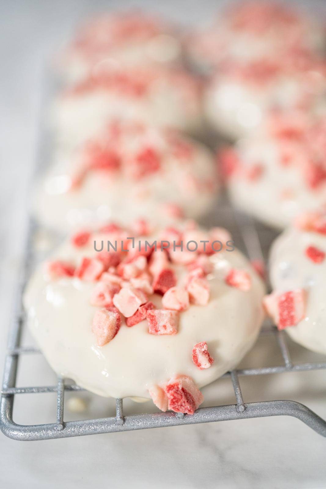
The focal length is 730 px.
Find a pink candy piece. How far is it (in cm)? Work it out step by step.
Pixel: (286, 307)
Edges: (266, 311), (305, 303)
Size in the image = √((305 - 266)² + (311 - 303)²) = 40 px
True size ≈ 1.1 cm
Distance = focal length × true size / size in the image = 730 × 1.1 / 40 = 20.1 cm
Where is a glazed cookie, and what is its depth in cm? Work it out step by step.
Pixel: (145, 310)
Edges: (27, 312), (260, 310)
Size in the image = √((260 - 27)² + (312 - 310)²) = 233 px
True size ≈ 6.4 cm
Distance = focal length × true size / size in the image = 730 × 6.4 / 233 = 20.1 cm
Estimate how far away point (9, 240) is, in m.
0.272
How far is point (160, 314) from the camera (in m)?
0.196
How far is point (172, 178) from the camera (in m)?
0.261
